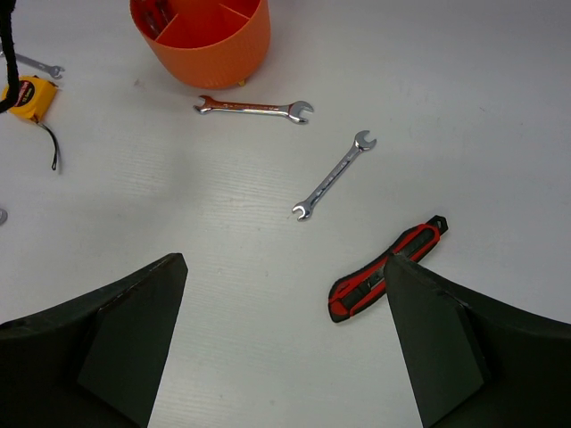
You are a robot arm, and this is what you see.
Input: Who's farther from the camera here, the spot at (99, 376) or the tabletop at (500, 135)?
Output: tabletop at (500, 135)
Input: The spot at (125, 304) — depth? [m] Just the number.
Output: 0.095
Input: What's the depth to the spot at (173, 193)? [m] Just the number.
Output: 0.422
